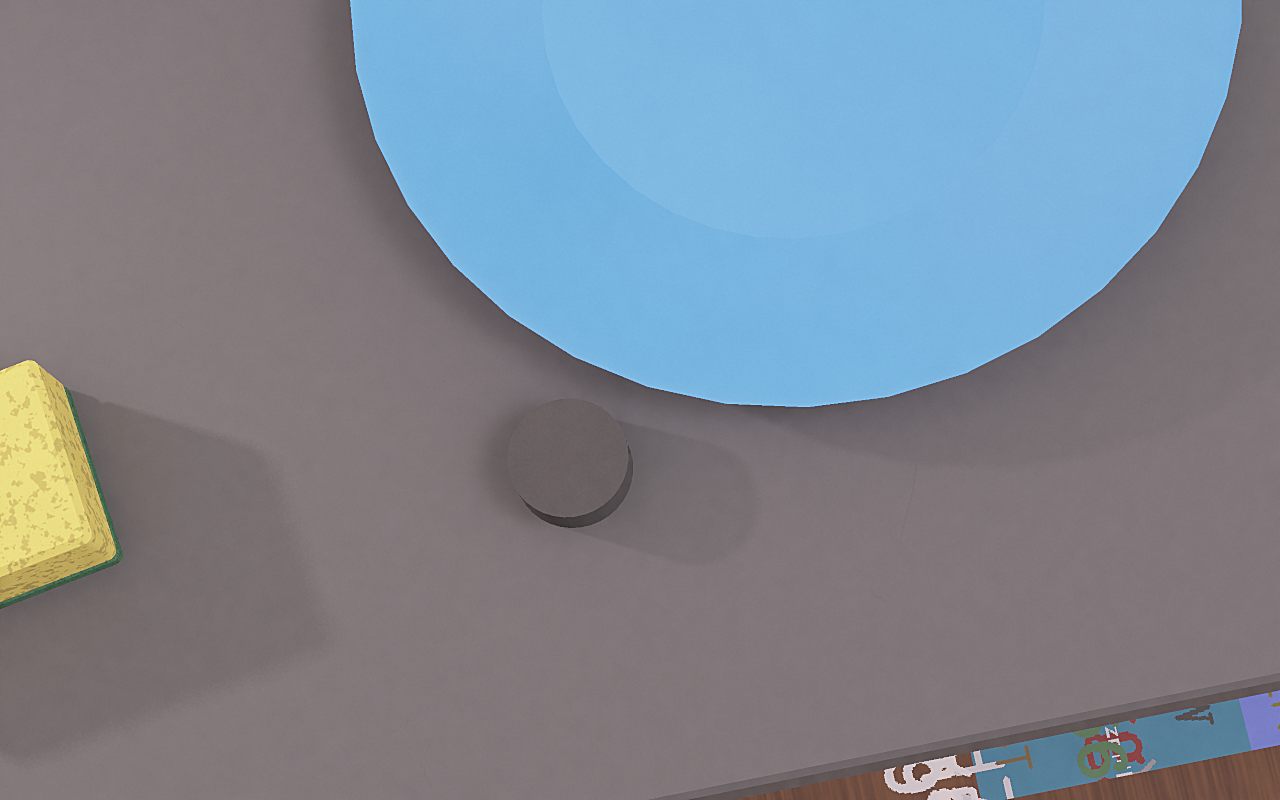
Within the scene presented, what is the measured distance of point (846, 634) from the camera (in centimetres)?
71.1

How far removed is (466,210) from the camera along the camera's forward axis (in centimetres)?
73.2

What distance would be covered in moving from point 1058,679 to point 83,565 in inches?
10.94

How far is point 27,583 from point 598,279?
0.605 feet

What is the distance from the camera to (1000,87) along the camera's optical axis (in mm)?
742

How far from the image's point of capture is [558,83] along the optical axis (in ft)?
2.475

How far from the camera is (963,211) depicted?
731 mm

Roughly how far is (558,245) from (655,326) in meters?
0.038

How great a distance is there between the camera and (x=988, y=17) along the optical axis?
74.8cm

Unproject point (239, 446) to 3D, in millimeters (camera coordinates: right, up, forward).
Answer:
(-117, -14, 739)

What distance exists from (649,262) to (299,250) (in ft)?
0.349

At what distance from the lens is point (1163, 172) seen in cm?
71.5

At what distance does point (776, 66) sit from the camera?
2.460 feet

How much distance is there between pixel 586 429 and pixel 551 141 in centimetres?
9.1

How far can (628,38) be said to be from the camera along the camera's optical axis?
756mm

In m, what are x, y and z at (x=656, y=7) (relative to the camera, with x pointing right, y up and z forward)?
(0.005, 0.118, 0.758)

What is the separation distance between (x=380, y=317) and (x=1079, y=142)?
8.28 inches

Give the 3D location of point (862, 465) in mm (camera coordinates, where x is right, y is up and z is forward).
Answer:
(64, -19, 722)
